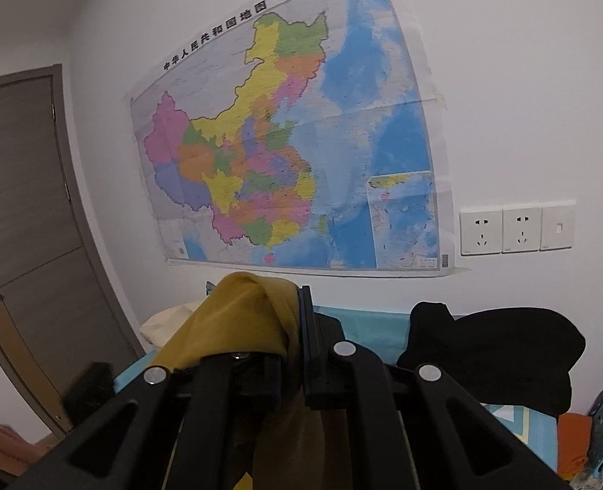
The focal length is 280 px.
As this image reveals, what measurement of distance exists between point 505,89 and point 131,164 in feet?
3.891

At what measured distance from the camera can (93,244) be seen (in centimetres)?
128.9

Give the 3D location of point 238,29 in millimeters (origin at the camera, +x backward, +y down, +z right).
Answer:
(-508, -515, -147)

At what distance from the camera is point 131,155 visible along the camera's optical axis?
898 millimetres

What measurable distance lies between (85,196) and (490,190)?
5.808ft

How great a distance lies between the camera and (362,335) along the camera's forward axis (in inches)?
23.62

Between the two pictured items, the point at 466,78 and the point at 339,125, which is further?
the point at 339,125

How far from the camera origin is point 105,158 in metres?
1.024

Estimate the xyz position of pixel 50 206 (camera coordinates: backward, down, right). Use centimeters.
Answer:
(-102.5, -18.1, -134.2)

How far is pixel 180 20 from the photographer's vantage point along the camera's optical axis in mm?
568

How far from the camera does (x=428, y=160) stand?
452 mm

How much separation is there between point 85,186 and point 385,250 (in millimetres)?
1590

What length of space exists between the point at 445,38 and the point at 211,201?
27.82 inches

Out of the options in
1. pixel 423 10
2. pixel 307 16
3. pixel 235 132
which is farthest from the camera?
pixel 235 132

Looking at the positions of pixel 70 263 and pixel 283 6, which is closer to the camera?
pixel 283 6

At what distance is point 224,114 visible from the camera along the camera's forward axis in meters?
0.627

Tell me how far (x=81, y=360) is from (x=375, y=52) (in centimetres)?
191.1

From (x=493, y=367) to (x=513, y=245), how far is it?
0.226 m

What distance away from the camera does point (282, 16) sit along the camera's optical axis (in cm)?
45.0

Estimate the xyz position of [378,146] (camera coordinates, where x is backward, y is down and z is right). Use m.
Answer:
(-0.490, -0.184, 0.147)

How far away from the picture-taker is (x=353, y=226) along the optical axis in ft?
1.901

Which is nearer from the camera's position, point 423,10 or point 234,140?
point 423,10

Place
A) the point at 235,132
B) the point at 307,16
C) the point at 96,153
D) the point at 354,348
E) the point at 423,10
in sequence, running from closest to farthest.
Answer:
the point at 354,348
the point at 423,10
the point at 307,16
the point at 235,132
the point at 96,153
